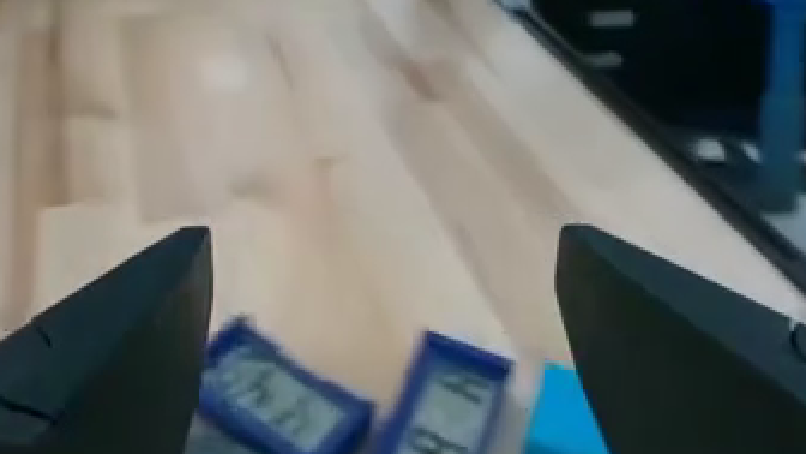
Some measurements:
<question>Does the blue clock at pixel 284,411 appear on the left or right relative to the tool tip?</question>
<answer>Left.</answer>
<question>Checking: how far is the blue clock at pixel 284,411 from my camera right now in centimetres?</question>
<answer>25.4 centimeters.</answer>
<question>What is the up/down distance the TCP must travel in the tool frame to align with the blue clock at pixel 284,411 in centimetres?</question>
<answer>Down: 12.2 centimeters.</answer>
